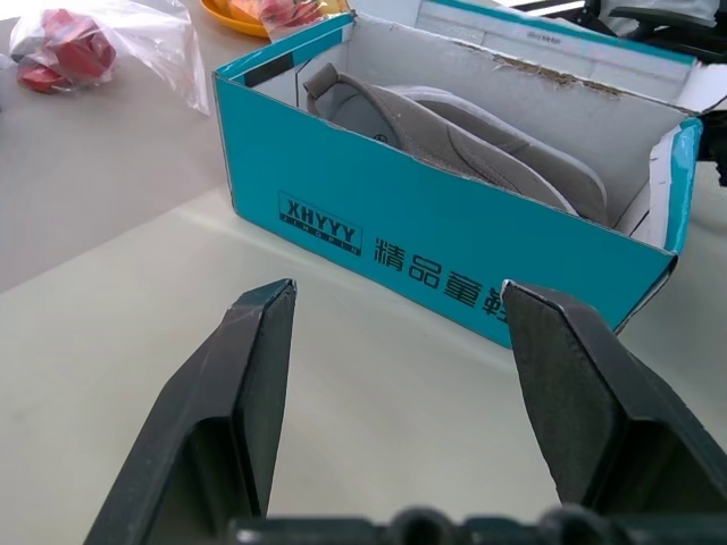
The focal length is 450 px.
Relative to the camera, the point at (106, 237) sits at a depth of 25.6 cm.
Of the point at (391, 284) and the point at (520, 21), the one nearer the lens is the point at (391, 284).
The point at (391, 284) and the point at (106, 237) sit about 16.6 cm from each other.
